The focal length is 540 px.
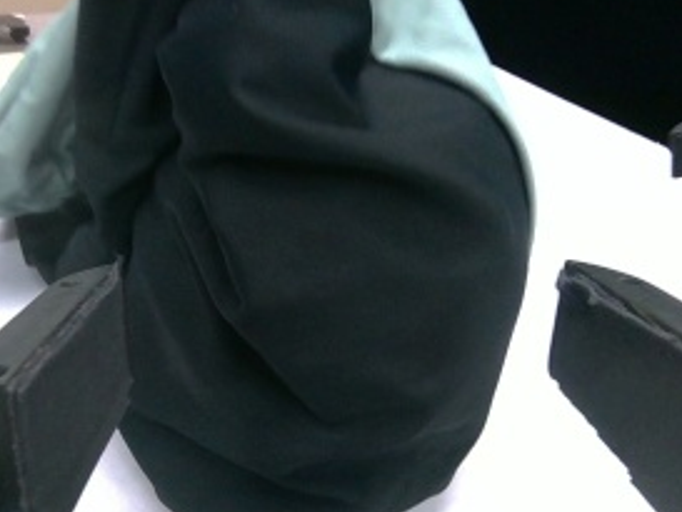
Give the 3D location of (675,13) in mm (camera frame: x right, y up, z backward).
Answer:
(561, 410, -974)

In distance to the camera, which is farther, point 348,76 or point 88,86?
point 88,86

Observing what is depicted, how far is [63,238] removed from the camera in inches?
8.83

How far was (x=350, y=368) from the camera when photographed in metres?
0.133

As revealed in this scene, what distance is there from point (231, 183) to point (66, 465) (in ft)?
0.227

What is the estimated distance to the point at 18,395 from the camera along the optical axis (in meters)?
0.060

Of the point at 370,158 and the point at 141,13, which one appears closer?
the point at 370,158

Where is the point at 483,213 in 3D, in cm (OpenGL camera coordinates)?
(3.4, 1.0, -13.6)

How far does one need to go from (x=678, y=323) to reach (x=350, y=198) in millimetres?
67

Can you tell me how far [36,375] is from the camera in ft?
0.211

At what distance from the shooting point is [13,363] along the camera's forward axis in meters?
0.064

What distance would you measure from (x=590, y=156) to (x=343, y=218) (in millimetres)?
372

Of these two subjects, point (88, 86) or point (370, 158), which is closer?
point (370, 158)

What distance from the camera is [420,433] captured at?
5.89 inches

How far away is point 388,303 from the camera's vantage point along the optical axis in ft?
0.431

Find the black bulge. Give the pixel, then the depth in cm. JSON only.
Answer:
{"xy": [318, 298], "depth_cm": 12.6}

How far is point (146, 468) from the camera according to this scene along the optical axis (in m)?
0.161

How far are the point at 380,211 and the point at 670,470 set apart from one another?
72 mm
